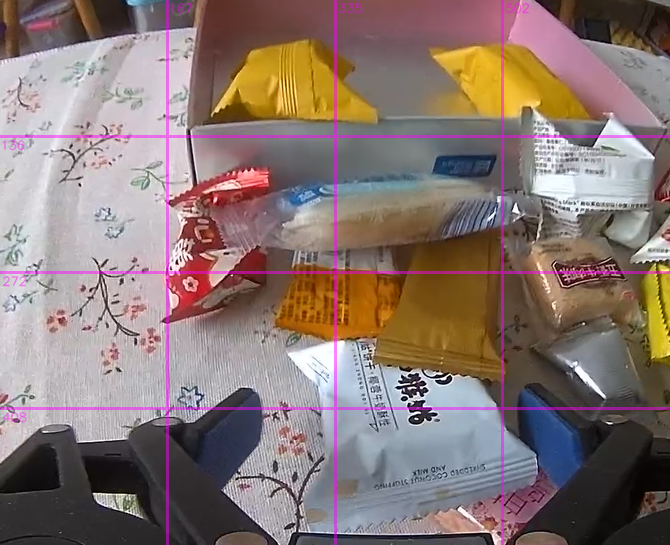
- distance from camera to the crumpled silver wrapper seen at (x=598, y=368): 164 mm
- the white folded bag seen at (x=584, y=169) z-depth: 201 mm
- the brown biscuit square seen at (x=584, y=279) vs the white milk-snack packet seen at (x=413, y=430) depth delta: 62 mm
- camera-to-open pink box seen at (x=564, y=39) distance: 314 mm
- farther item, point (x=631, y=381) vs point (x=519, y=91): Point (x=519, y=91)
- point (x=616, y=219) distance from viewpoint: 221 mm
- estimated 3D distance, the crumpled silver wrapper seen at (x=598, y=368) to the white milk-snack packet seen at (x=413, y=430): 84 mm
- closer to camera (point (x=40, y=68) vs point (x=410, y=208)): Point (x=410, y=208)
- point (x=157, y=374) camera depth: 181 mm
